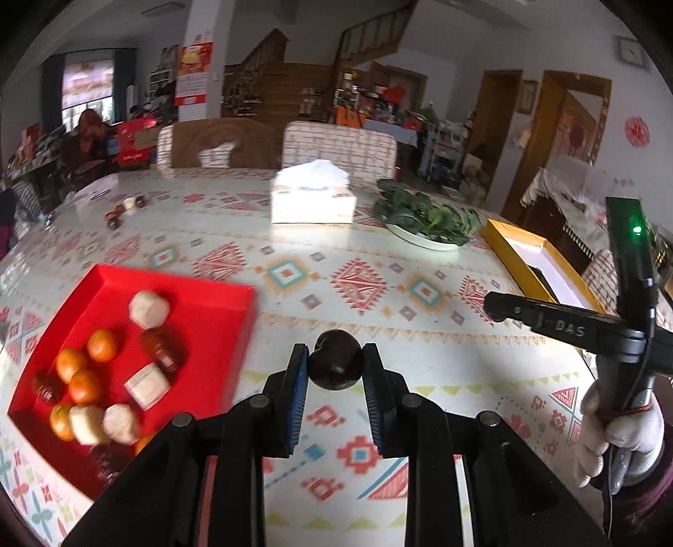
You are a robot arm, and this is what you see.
<question>500 millimeters: is the red tray at (x=202, y=295) farther than that from the camera?</question>
<answer>No</answer>
<question>Quick one: the dark plum at (x=337, y=364) nearer the lens than the spot at (x=398, y=254)?</question>
<answer>Yes</answer>
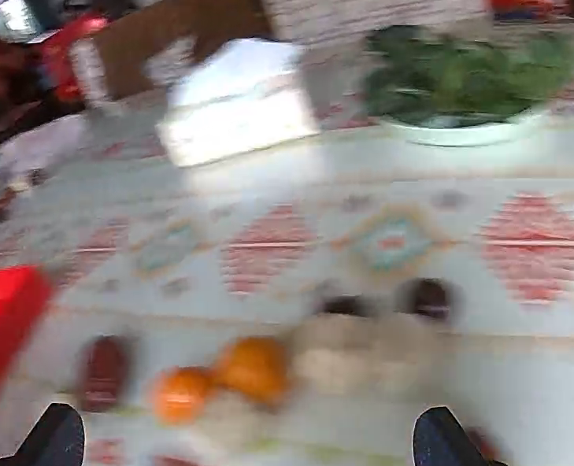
<question>480 millimeters: is the spot at (x=414, y=258) farther than that from the camera?</question>
<answer>No</answer>
<question>Quick one: the spot at (x=562, y=300) nearer the lens than the spot at (x=249, y=197)?</question>
<answer>Yes</answer>
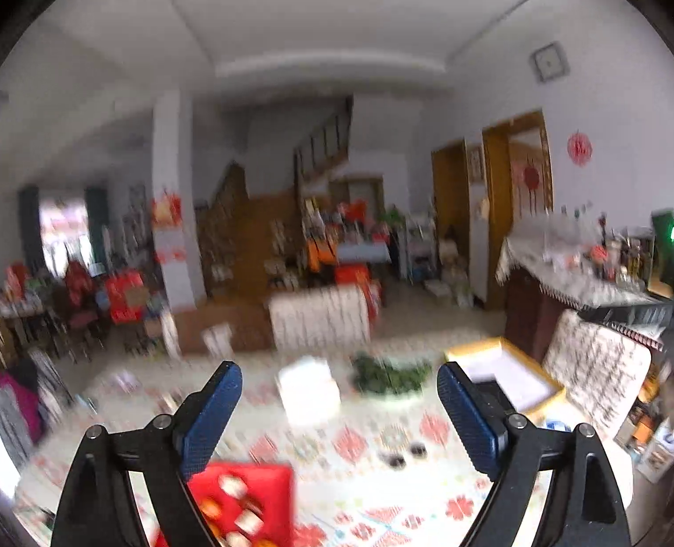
<question>100 millimeters: is the patterned tablecloth at (x=363, y=490) farther than that from the camera?</question>
<answer>Yes</answer>
<question>Quick one: the yellow-rimmed tray at (x=509, y=380) nearer the lens than the red box at (x=249, y=508)?</question>
<answer>No</answer>
